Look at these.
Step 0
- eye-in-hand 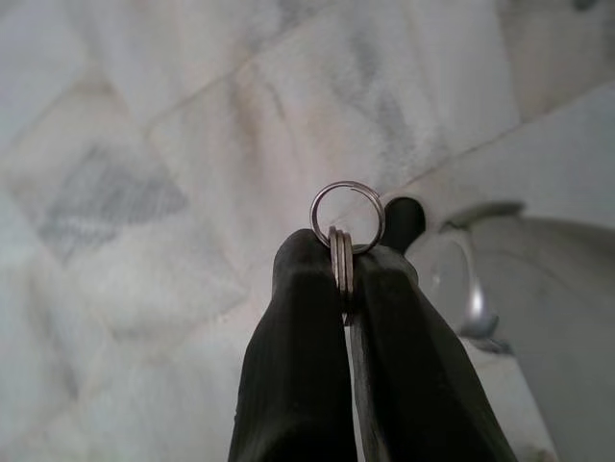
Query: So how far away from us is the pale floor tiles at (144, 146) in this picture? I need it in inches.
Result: 25.3 inches
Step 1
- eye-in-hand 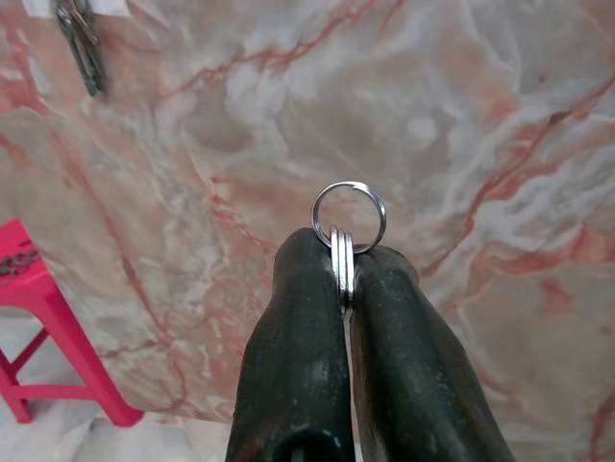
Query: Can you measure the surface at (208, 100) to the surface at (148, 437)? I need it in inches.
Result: 32.0 inches
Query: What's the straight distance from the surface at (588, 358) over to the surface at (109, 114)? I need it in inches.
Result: 21.9 inches
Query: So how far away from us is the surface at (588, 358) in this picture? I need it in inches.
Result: 16.0 inches
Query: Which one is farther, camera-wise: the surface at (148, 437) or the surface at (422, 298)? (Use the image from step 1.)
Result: the surface at (148, 437)
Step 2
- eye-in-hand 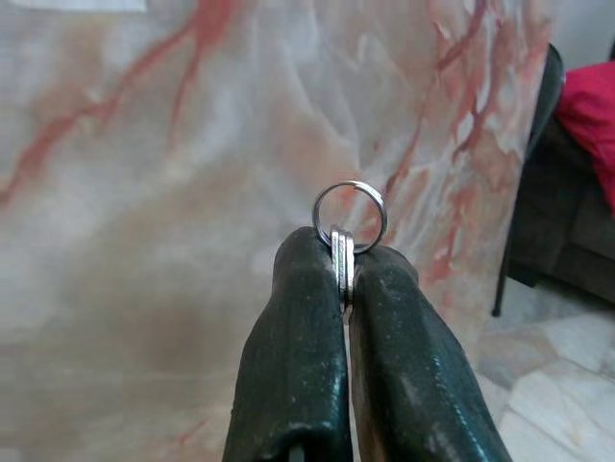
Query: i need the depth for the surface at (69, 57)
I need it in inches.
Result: 4.1 inches
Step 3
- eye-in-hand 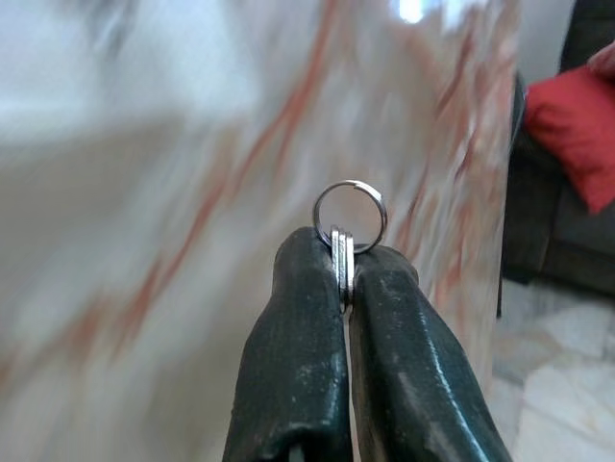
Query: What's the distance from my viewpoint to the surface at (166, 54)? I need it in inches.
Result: 4.6 inches
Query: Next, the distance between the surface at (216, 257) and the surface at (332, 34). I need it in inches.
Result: 4.8 inches
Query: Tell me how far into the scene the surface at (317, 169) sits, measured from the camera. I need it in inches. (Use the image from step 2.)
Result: 7.4 inches
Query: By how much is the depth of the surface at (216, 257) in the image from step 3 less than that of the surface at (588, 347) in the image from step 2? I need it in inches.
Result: 31.4 inches
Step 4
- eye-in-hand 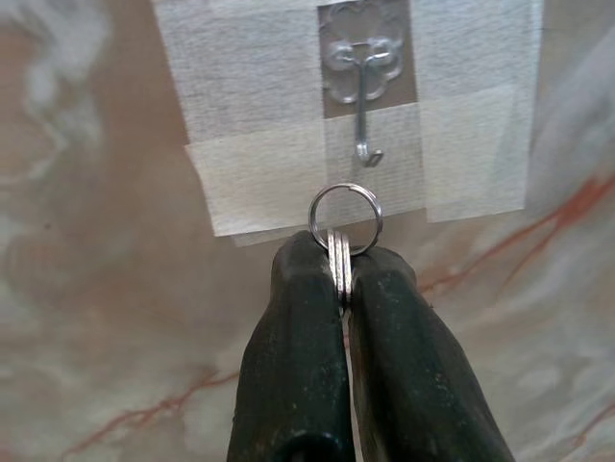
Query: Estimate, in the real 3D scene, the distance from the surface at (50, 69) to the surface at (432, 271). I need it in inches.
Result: 5.0 inches
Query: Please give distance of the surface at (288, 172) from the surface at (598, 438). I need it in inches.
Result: 11.9 inches
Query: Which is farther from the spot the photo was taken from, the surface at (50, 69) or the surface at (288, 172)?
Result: the surface at (288, 172)
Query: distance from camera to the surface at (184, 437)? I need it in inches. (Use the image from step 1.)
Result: 33.1 inches
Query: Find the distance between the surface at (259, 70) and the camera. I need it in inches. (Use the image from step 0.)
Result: 24.0 inches
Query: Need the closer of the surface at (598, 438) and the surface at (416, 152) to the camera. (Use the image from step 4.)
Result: the surface at (416, 152)
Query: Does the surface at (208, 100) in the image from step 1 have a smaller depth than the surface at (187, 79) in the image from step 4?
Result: no
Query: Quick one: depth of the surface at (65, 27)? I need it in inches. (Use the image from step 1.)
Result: 12.8 inches
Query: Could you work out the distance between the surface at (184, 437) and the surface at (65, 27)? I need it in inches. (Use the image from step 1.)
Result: 32.3 inches
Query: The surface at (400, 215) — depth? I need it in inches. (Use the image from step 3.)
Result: 11.0 inches
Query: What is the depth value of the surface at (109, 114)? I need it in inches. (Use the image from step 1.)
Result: 14.8 inches
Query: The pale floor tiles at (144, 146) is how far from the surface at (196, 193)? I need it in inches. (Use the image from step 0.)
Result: 4.6 inches
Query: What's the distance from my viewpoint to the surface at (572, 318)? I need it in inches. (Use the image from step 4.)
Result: 6.9 inches
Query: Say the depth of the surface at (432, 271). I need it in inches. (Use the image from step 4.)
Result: 5.5 inches
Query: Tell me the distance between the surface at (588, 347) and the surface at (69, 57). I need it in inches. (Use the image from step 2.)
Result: 46.7 inches
